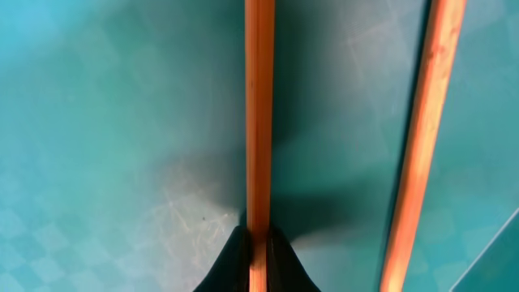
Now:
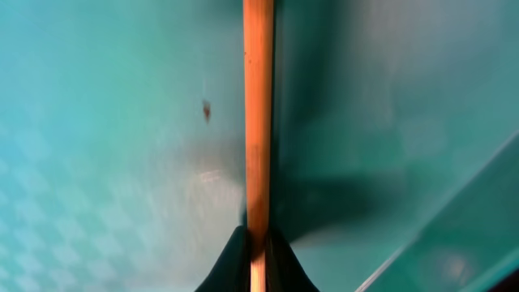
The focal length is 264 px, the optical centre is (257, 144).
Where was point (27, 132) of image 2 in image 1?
[80, 240]
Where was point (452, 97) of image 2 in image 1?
[457, 190]
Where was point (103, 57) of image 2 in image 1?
[155, 177]
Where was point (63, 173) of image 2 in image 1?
[113, 273]
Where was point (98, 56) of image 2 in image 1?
[151, 176]
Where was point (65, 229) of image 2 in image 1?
out of view
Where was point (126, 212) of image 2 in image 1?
out of view
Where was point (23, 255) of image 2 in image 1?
out of view
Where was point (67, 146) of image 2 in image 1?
[118, 249]
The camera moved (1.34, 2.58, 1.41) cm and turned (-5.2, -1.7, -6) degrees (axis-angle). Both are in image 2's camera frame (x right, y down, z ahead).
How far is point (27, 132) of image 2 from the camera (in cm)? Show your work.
In image 1: (80, 240)
Lens distortion: small
Corrected for the turn = (80, 240) rotated by (5.2, 1.7, 6) degrees = (88, 195)
Parallax in y = 195 - 132 = 63 px
Pixels from centre = 195 - 144 = 51 px
Depth = (focal length × move down - pixels from centre × move ahead) / parallax = (264 × 2.58 - 51 × 1.41) / 63 = (681.12 - 71.91) / 63 = 609.21 / 63 = 9.7 cm
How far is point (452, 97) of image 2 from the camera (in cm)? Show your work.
In image 1: (457, 190)
Lens distortion: small
Corrected for the turn = (457, 190) rotated by (5.2, 1.7, 6) degrees = (462, 188)
Parallax in y = 188 - 97 = 91 px
Pixels from centre = 188 - 144 = 44 px
Depth = (focal length × move down - pixels from centre × move ahead) / parallax = (264 × 2.58 - 44 × 1.41) / 91 = (681.12 - 62.04) / 91 = 619.08 / 91 = 6.8 cm
